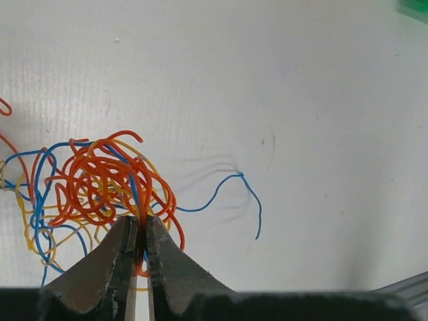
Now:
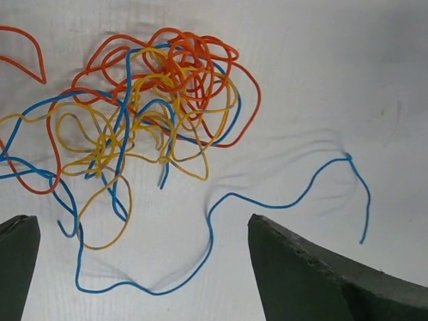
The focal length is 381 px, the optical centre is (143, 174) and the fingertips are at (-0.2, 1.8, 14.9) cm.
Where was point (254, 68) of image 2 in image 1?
[170, 108]
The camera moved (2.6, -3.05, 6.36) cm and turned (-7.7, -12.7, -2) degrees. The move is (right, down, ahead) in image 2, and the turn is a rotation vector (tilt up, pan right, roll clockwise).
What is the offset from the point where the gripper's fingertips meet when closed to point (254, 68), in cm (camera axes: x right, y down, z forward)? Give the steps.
Match in image 1: (170, 108)
Lens distortion: small
Without the rotation = (170, 108) rotated by (7.7, 12.7, 2) degrees = (264, 52)
Disparity in y = 52 - 68 = -16 px
Pixels from centre = 52 - 174 = -122 px
Depth = (focal length · move down - pixels from centre · move ahead) / disparity = (381 · (-3.05) - (-122) · 6.36) / (-16) = (-1162.05 - (-775.92)) / (-16) = -386.13 / (-16) = 24.1 cm
Right of the camera = (x - centre x) · depth / focal length = (254 - 143) · 24.1 / 381 = 7.0 cm
Down from the camera = (y - centre y) · depth / focal length = (68 - 174) · 24.1 / 381 = -6.7 cm
Offset = (right, down, depth) - fingertips = (7.0, -6.7, 24.1) - (-0.2, 1.8, 14.9) = (7.2, -8.5, 9.2) cm
Between the fingers? no
